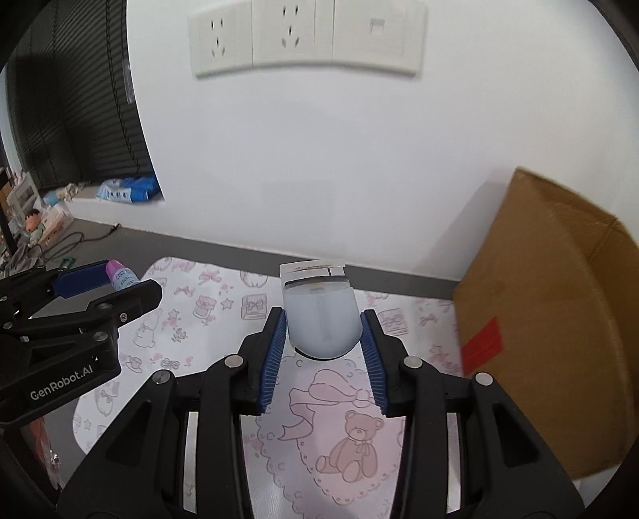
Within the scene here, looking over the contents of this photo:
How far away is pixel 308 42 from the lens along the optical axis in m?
0.177

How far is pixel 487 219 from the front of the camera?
0.280 metres

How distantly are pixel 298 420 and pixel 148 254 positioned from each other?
411 millimetres

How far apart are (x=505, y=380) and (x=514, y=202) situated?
0.595ft

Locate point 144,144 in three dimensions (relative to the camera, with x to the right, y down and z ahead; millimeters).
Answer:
(-334, -205, 344)

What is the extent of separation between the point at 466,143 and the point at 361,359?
286 mm

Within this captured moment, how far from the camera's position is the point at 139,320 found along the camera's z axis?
303 millimetres

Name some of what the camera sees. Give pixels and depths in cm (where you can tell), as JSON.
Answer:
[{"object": "pale translucent dispenser", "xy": [322, 319], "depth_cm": 12.1}, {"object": "box", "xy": [559, 319]}]

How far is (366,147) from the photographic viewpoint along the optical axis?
25.6cm

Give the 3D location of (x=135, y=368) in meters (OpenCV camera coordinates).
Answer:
(-0.265, 0.166, 0.247)

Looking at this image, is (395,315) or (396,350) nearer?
(396,350)

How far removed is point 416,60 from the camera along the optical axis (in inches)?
6.74

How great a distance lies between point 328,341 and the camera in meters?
0.116

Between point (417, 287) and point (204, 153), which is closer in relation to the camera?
point (204, 153)

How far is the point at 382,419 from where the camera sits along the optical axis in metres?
0.228

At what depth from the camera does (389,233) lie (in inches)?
13.26

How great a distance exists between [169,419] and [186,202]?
39.7 cm

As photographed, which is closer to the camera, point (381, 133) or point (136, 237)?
point (381, 133)
